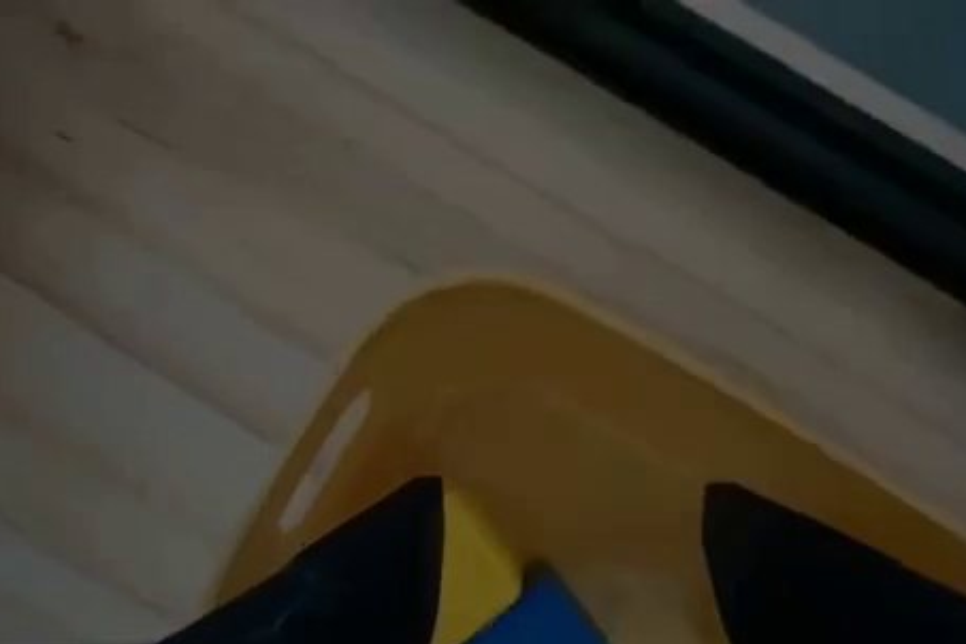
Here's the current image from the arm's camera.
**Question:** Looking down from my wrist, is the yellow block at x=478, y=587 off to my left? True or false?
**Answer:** True

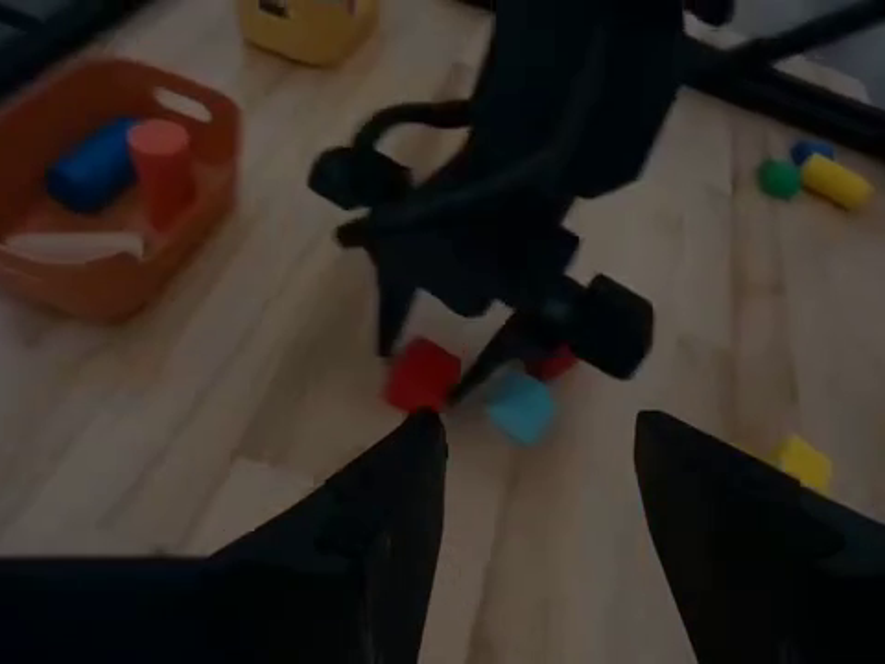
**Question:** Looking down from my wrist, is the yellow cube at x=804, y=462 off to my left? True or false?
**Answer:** False

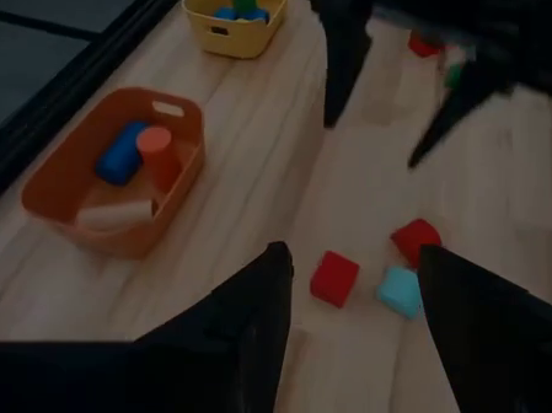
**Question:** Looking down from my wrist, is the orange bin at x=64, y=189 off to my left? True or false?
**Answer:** True

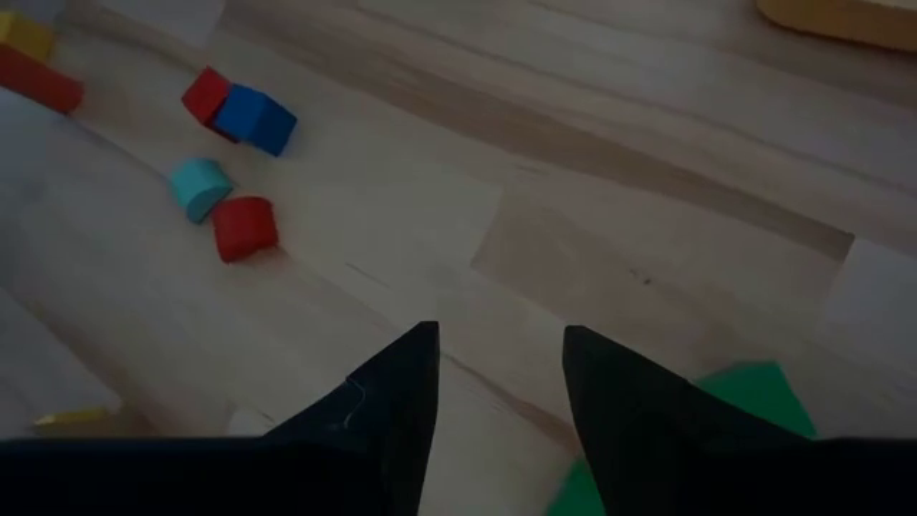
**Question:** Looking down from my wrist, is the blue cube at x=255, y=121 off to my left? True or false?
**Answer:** True

